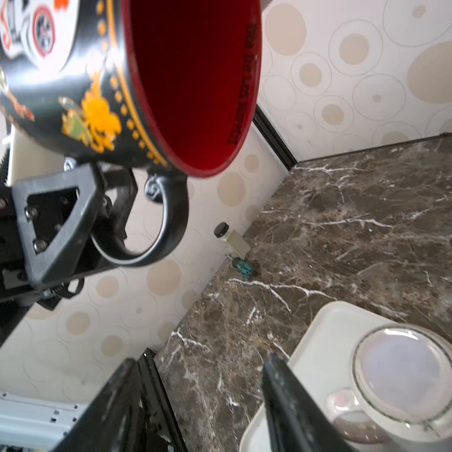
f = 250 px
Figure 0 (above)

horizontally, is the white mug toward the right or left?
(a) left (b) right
b

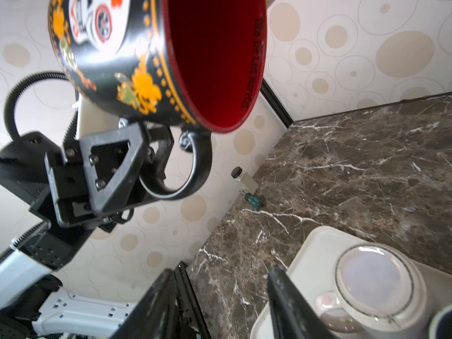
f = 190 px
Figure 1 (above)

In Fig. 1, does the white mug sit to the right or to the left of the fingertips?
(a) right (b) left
a

